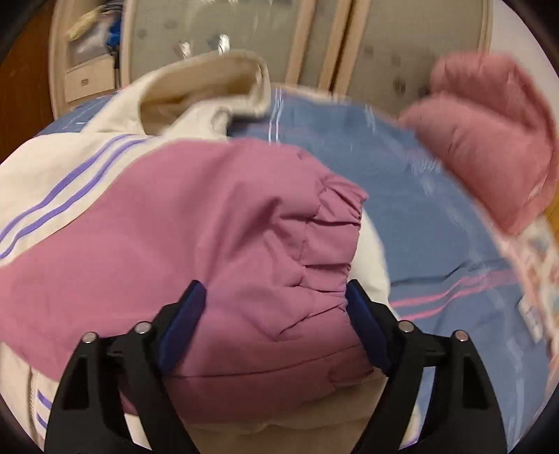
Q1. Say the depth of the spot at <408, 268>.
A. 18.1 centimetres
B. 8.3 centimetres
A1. A. 18.1 centimetres

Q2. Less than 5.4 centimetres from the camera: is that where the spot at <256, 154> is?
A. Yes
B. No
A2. B. No

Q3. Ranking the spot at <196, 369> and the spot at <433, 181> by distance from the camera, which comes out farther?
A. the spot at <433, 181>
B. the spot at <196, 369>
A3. A. the spot at <433, 181>

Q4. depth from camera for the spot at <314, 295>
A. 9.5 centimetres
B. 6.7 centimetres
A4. A. 9.5 centimetres

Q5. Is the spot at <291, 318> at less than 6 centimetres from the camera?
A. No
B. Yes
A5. A. No

